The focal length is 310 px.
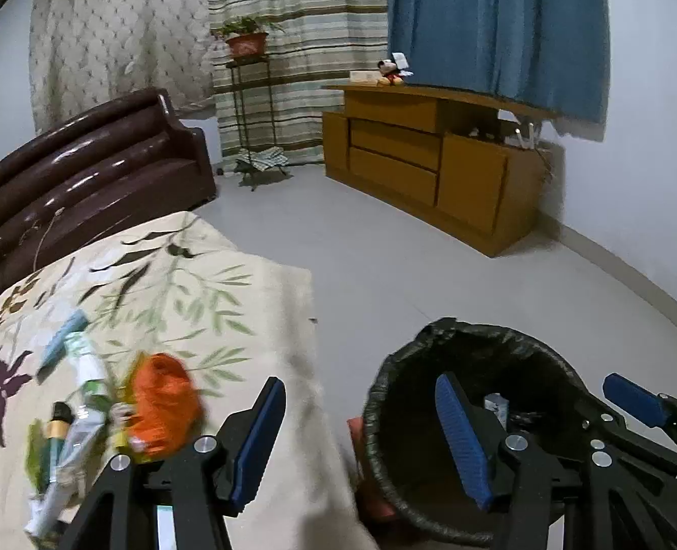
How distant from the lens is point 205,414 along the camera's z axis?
0.524ft

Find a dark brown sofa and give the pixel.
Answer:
(82, 168)

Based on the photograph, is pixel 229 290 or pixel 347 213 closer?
pixel 229 290

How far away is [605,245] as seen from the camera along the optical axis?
1168 mm

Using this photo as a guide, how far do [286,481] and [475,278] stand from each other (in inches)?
47.79

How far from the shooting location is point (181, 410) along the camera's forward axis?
0.464 feet

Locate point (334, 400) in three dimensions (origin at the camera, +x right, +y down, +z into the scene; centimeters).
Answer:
(-1.3, 34.4, 81.0)

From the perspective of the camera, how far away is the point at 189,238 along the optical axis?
0.393 metres

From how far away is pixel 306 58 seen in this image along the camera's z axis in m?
1.918

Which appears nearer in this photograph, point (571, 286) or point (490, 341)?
point (490, 341)

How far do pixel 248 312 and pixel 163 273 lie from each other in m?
0.135

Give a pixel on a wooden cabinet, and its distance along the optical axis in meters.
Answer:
(431,163), 1.349 meters

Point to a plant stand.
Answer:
(243,117)

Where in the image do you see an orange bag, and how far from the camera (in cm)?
(163,406), 13.4 cm

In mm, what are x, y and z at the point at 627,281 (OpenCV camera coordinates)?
(1479, -14, 1084)

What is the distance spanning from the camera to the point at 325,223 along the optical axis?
1.619 m

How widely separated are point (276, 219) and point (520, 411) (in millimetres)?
1585

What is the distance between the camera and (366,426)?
273 millimetres

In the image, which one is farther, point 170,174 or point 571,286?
point 170,174

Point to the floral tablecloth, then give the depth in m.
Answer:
(193, 295), 0.253 m

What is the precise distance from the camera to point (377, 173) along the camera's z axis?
1.704 meters

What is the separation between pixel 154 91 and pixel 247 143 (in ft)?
3.156
